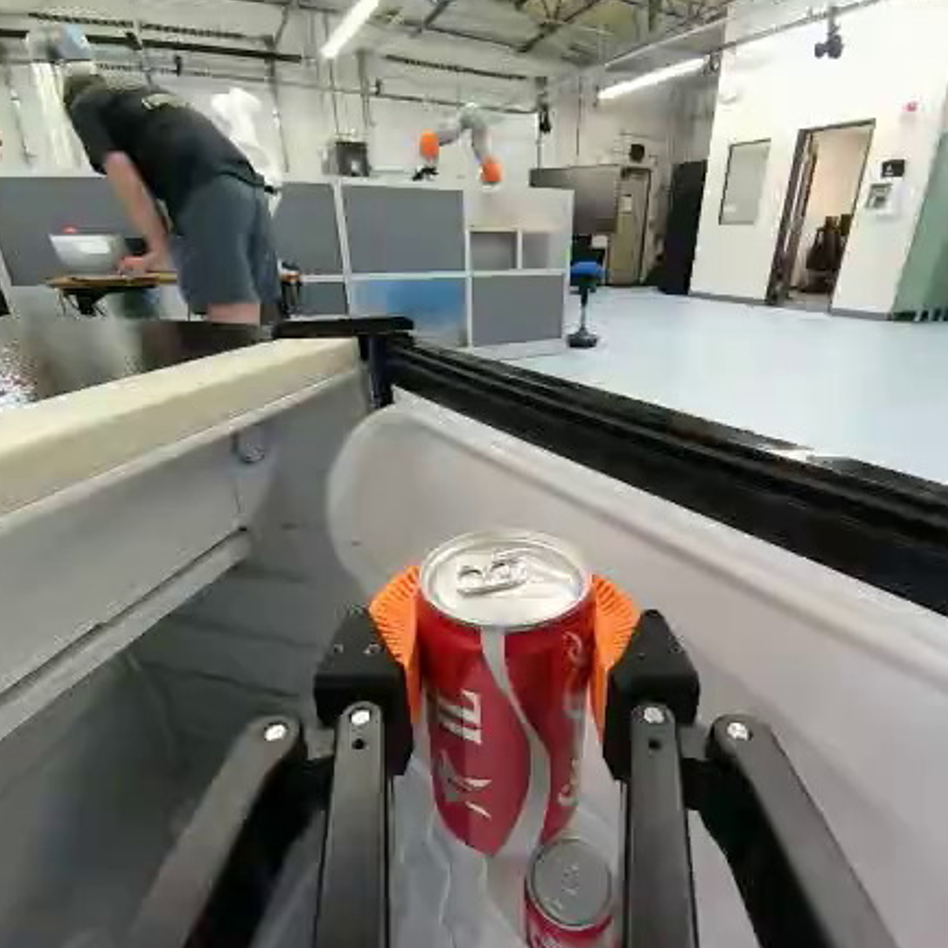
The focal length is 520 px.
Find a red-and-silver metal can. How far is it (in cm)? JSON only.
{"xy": [503, 593], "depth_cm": 16.5}
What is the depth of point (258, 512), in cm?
43.1
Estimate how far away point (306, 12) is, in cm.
658.8
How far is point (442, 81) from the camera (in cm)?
744.8
